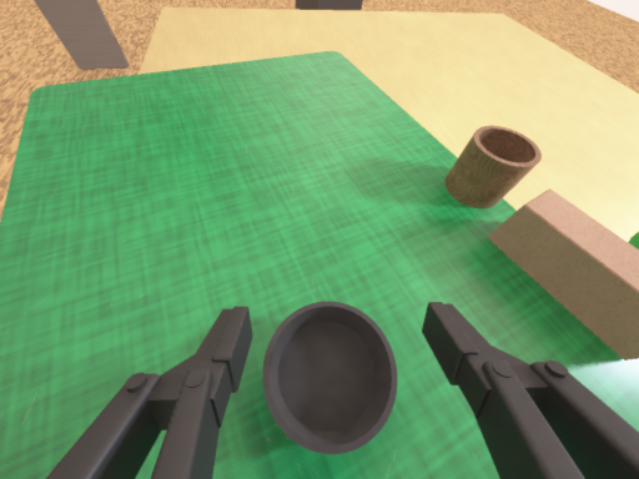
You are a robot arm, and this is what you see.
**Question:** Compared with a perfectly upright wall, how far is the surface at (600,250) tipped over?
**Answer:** 90 degrees

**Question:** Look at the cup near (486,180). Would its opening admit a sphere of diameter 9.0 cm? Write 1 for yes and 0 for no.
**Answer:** 0

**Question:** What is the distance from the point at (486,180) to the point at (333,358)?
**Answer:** 17.3 cm

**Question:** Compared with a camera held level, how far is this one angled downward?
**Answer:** 57 degrees

